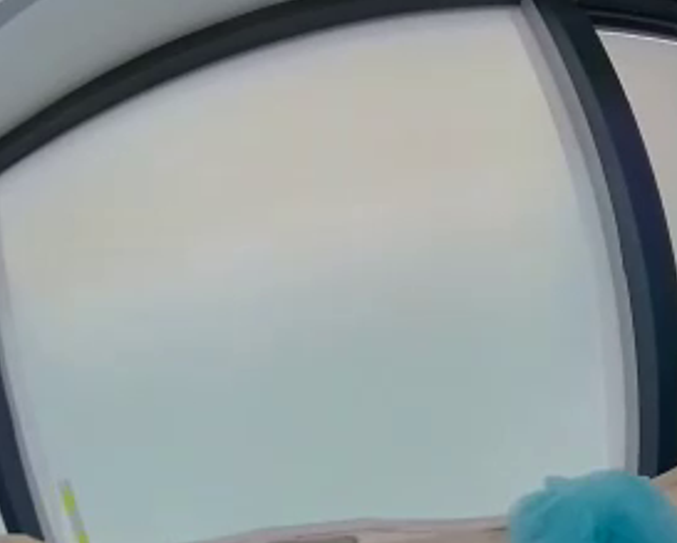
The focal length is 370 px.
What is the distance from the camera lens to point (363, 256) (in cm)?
78.8

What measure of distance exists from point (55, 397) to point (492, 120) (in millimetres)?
1229

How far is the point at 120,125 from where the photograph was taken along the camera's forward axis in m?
0.881

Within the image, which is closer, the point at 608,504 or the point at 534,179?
the point at 608,504

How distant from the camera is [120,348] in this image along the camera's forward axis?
77.6 cm

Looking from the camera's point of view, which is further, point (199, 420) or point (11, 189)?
point (11, 189)

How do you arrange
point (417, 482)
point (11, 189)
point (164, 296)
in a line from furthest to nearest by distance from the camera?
1. point (11, 189)
2. point (164, 296)
3. point (417, 482)

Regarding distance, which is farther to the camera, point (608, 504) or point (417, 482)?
point (417, 482)

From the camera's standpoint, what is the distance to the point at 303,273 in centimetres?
78.7

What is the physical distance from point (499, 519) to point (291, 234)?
2.091 ft

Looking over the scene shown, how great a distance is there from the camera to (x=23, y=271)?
2.727ft

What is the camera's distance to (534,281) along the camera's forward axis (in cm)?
76.8

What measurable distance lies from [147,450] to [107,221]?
1.857ft

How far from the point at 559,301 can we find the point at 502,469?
37.1 centimetres

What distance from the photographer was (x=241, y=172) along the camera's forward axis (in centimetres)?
83.5

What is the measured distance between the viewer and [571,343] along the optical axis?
0.743m

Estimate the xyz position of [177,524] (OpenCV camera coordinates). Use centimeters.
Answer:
(-38.0, 58.5, 69.1)

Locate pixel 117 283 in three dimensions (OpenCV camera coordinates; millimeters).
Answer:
(-511, 3, 805)

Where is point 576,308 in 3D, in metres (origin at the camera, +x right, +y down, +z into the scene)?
(0.501, 0.050, 0.756)

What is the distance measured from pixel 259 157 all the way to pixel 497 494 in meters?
0.889

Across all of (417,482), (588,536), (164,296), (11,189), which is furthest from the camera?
(11,189)

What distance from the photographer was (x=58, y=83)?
2.630ft

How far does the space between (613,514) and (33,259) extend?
1.211 metres
